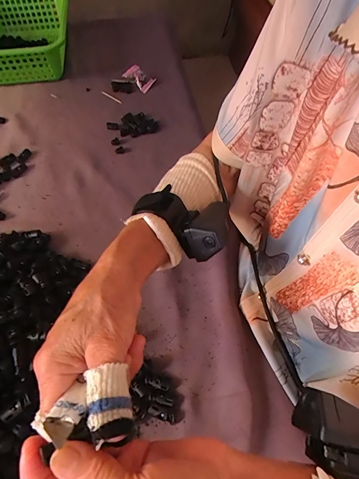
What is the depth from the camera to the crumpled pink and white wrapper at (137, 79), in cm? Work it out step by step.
Edge pixels: (127, 70), (151, 87)
Actual span across the line of sight ~ 6.4 cm
Span in pixels = sqrt((151 - 127)**2 + (87 - 70)**2) = 29 px
Focal length ~ 300 px
Depth = focal length * actual span / span in pixels = 300 * 6.4 / 29 = 66.2 cm
